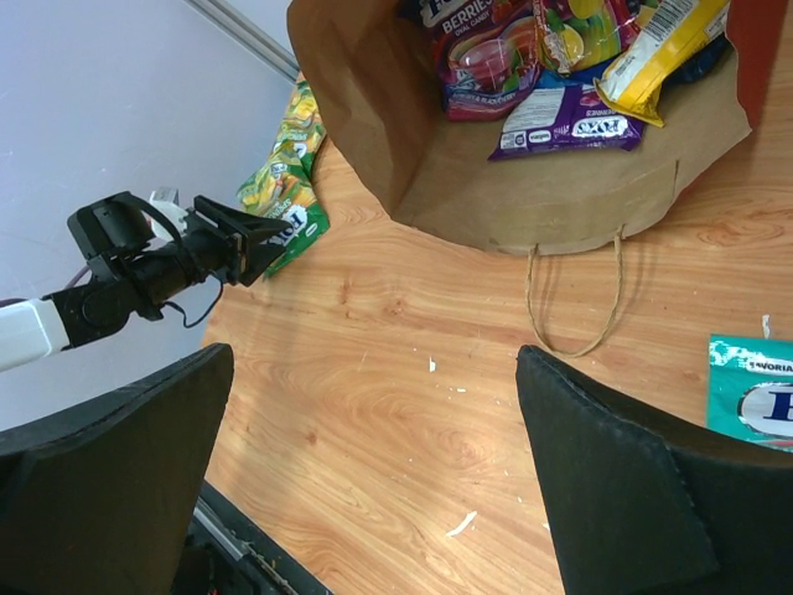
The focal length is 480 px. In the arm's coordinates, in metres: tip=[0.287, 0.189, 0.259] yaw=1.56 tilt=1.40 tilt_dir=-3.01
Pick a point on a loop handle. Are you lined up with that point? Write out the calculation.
Loop handle: at (573, 299)
Spot straight below the gripper: (625, 456)
Error right in the image ~ -0.013 m
Error up in the image ~ 0.120 m
Image right, in the arm's axes = (cos(yaw), sin(yaw)) = (cos(1.56), sin(1.56)) = (0.011, 1.000)
Image up, in the arm's axes = (-sin(yaw), cos(yaw)) = (-1.000, 0.011)
Move = error right * image right + error up * image up = -0.013 * (0.011, 1.000) + 0.120 * (-1.000, 0.011) = (-0.120, -0.012) m
Goal = tip + move = (0.287, 0.189) + (-0.120, -0.012) = (0.167, 0.177) m
Length of the move = sqrt((-0.120)**2 + (-0.012)**2) = 0.121 m
Lined up (within 0.02 m)? 0.121 >= 0.02, so no
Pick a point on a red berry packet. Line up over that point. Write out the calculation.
Red berry packet: at (477, 63)
Spot straight below the gripper: (625, 456)
Error right in the image ~ -0.038 m
Error up in the image ~ 0.356 m
Image right, in the arm's axes = (cos(yaw), sin(yaw)) = (cos(1.56), sin(1.56)) = (0.011, 1.000)
Image up, in the arm's axes = (-sin(yaw), cos(yaw)) = (-1.000, 0.011)
Move = error right * image right + error up * image up = -0.038 * (0.011, 1.000) + 0.356 * (-1.000, 0.011) = (-0.356, -0.034) m
Goal = tip + move = (0.287, 0.189) + (-0.356, -0.034) = (-0.069, 0.155) m
Length of the move = sqrt((-0.356)**2 + (-0.034)**2) = 0.358 m
Already lined up (within 0.02 m)? 0.358 >= 0.02, so no
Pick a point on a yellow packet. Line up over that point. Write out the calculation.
Yellow packet: at (657, 51)
Spot straight below the gripper: (625, 456)
Error right in the image ~ 0.097 m
Error up in the image ~ 0.252 m
Image right, in the arm's axes = (cos(yaw), sin(yaw)) = (cos(1.56), sin(1.56)) = (0.011, 1.000)
Image up, in the arm's axes = (-sin(yaw), cos(yaw)) = (-1.000, 0.011)
Move = error right * image right + error up * image up = 0.097 * (0.011, 1.000) + 0.252 * (-1.000, 0.011) = (-0.251, 0.100) m
Goal = tip + move = (0.287, 0.189) + (-0.251, 0.100) = (0.036, 0.289) m
Length of the move = sqrt((-0.251)**2 + 0.100**2) = 0.270 m
Already lined up (within 0.02 m)? 0.270 >= 0.02, so no
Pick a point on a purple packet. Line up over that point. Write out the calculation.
Purple packet: at (570, 128)
Spot straight below the gripper: (625, 456)
Error right in the image ~ 0.020 m (measured in the arm's xy plane; from this camera angle, the point appears left of the landing spot)
Error up in the image ~ 0.262 m
Image right, in the arm's axes = (cos(yaw), sin(yaw)) = (cos(1.56), sin(1.56)) = (0.011, 1.000)
Image up, in the arm's axes = (-sin(yaw), cos(yaw)) = (-1.000, 0.011)
Move = error right * image right + error up * image up = 0.020 * (0.011, 1.000) + 0.262 * (-1.000, 0.011) = (-0.262, 0.023) m
Goal = tip + move = (0.287, 0.189) + (-0.262, 0.023) = (0.025, 0.212) m
Length of the move = sqrt((-0.262)**2 + 0.023**2) = 0.263 m
Already lined up (within 0.02 m)? 0.263 >= 0.02, so no
